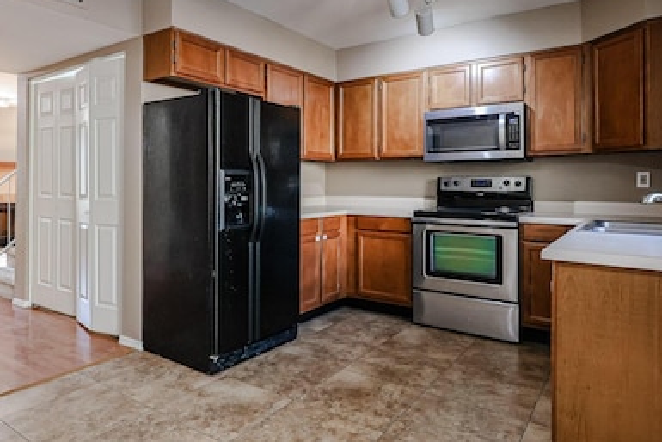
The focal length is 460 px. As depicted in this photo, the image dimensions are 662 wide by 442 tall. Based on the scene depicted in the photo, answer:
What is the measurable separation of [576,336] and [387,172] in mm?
3008

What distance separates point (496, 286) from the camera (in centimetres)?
361

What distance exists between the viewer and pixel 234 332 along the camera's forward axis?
2963 millimetres

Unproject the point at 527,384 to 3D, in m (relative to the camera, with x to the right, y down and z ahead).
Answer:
(1.11, 0.93, 2.88)

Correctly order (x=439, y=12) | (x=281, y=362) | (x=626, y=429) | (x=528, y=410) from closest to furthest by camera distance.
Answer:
(x=626, y=429) → (x=528, y=410) → (x=281, y=362) → (x=439, y=12)

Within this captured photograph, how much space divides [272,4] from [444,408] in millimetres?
2919

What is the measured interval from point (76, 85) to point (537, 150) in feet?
12.2

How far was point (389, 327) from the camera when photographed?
3.89 meters

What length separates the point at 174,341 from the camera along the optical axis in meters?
3.00

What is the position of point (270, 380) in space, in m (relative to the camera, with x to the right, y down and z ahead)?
(-0.37, 0.93, 2.80)

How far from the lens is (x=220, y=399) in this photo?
253 centimetres

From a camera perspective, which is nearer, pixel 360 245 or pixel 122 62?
pixel 122 62

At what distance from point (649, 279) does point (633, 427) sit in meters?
0.51

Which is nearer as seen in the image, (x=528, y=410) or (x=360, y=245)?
(x=528, y=410)

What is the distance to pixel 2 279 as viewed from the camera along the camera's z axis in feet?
14.7

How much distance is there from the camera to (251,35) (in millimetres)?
3538

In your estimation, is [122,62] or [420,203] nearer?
[122,62]

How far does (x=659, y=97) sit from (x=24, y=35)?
163 inches

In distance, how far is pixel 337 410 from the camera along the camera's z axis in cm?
249

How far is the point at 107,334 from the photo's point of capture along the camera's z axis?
3.45 metres

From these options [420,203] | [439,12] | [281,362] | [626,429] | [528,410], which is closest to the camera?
[626,429]

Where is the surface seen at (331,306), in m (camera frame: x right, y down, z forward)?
(-0.03, 0.77, 4.34)

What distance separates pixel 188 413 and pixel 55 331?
182 cm
